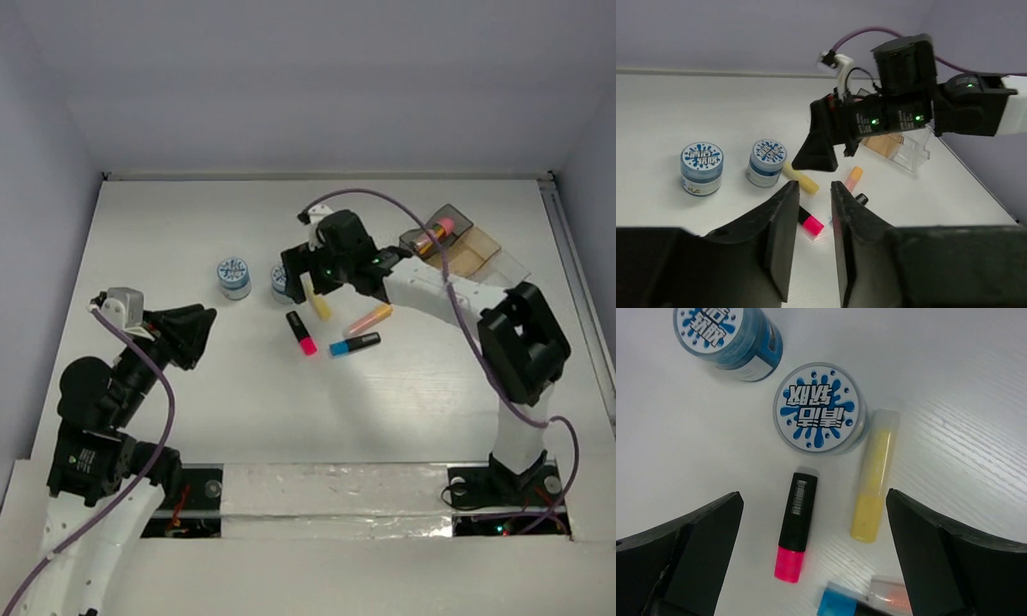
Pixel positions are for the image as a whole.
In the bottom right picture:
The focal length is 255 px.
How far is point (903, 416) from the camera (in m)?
0.224
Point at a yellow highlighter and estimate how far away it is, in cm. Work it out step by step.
Location: (874, 478)
Opposite edges: (862, 541), (886, 409)
Size in the image = √((886 - 862)² + (541 - 409)²) = 134 px
True size ≈ 11.8 cm
Distance = focal length × true size / size in the image = 255 × 11.8 / 134 = 22.5 cm
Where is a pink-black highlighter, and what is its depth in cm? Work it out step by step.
Location: (796, 526)
Opposite edges: (785, 581), (805, 474)
Size in the image = √((805 - 785)² + (581 - 474)²) = 109 px
True size ≈ 10.4 cm
Distance = focal length × true size / size in the image = 255 × 10.4 / 109 = 24.3 cm
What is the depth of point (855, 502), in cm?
23.7
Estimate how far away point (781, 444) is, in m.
0.252
